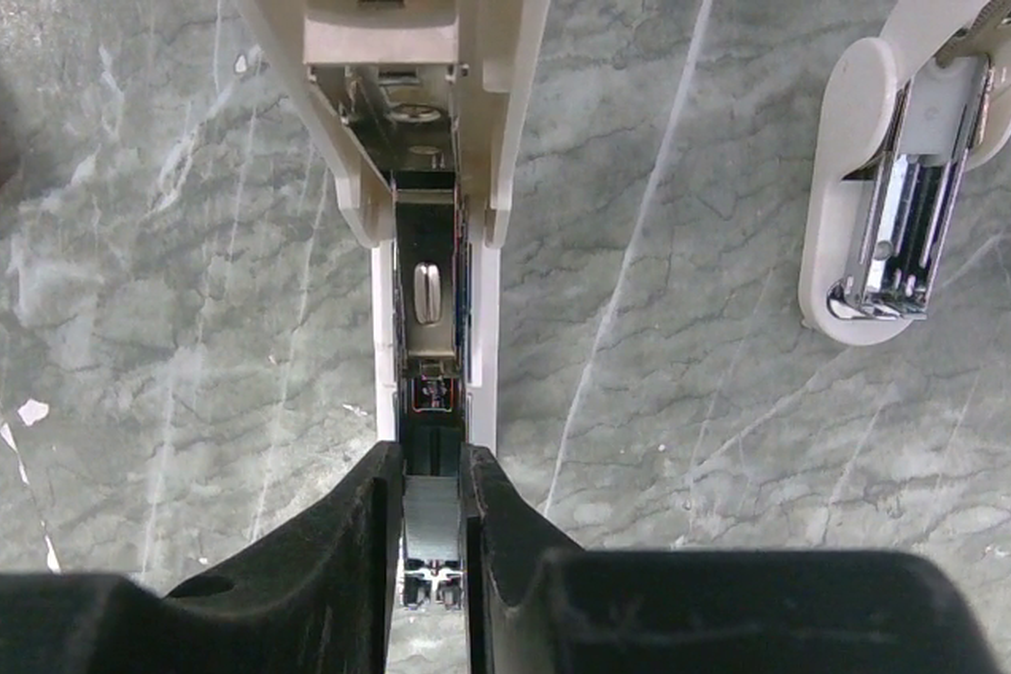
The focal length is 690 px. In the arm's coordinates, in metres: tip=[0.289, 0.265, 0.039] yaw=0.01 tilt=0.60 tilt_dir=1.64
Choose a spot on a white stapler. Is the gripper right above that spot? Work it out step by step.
White stapler: at (428, 304)
Going straight down, the gripper lands at: (433, 461)
Offset right in the image: about 0.000 m
Offset up in the image: about 0.035 m
Image right, in the arm's axes = (cos(yaw), sin(yaw)) = (cos(0.01), sin(0.01)) = (1.000, 0.010)
Image up, in the arm's axes = (-sin(yaw), cos(yaw)) = (-0.010, 1.000)
Move = offset right * image right + offset up * image up = 0.000 * (1.000, 0.010) + 0.035 * (-0.010, 1.000) = (0.000, 0.035) m
New position = tip + move = (0.289, 0.265) + (0.000, 0.035) = (0.289, 0.300) m
Length of the move = sqrt(0.000^2 + 0.035^2) = 0.035 m
Lined up (within 0.02 m)? 0.035 >= 0.02, so no
